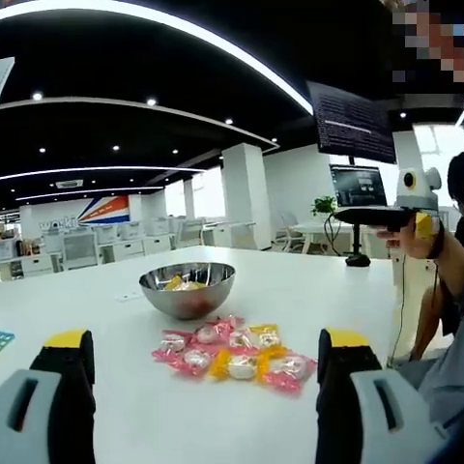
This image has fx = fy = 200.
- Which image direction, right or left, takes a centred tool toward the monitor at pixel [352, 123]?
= right
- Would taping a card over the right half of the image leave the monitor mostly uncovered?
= no
